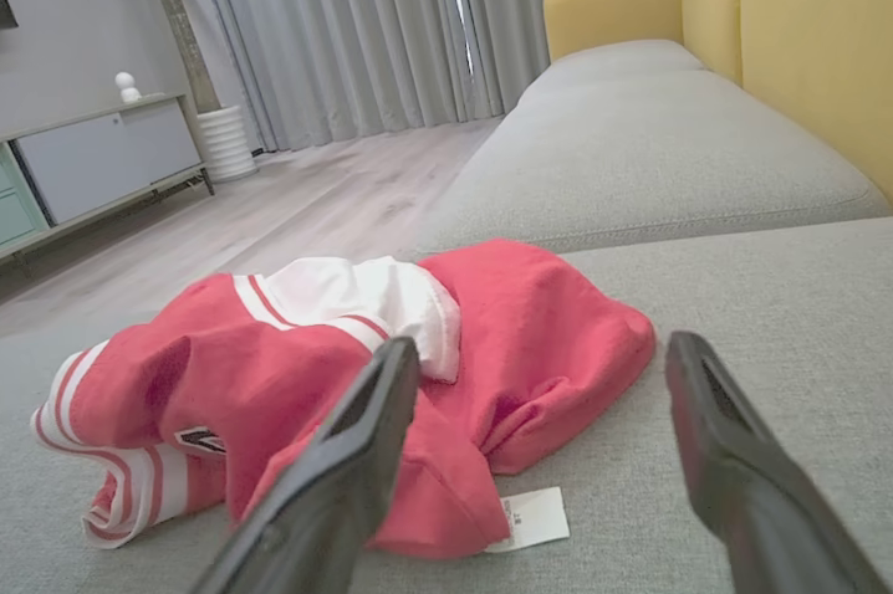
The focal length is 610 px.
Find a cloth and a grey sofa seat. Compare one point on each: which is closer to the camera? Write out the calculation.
Cloth: at (187, 403), depth ≈ 23.3 cm
Grey sofa seat: at (639, 154), depth ≈ 77.9 cm
Compare the depths: 23.3 < 77.9
Closer: cloth
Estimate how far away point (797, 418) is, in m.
0.266
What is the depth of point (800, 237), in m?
0.458
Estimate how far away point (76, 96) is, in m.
2.650
